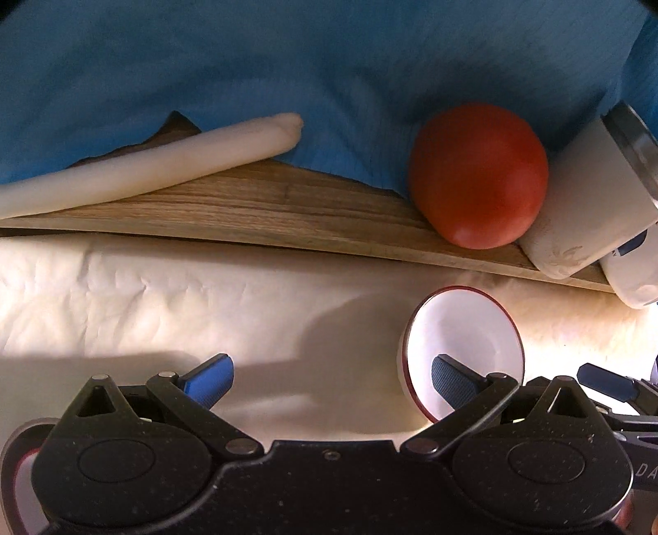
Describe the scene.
A black gripper with blue finger pads is at the bottom of the view, over a pale, wrinkled surface with a white, red-rimmed cup or bowl on it. Beyond that, a long white stick-like item and a tomato rest by a wooden board, with blue cloth behind them. Pale containers lie at the right, one with a metallic end.
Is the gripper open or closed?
It's open.
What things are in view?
A tomato, a long white stick-like item, a wooden board, blue cloth, a red-rimmed white cup or bowl, pale containers, a dark-rimmed round item at the lower left and a black gripper.
Estimate how far from the lens the blue cloth at pixel (288, 66) is. I need it in meters. No need to be exact.
0.13 meters
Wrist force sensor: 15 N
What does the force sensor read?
15 N
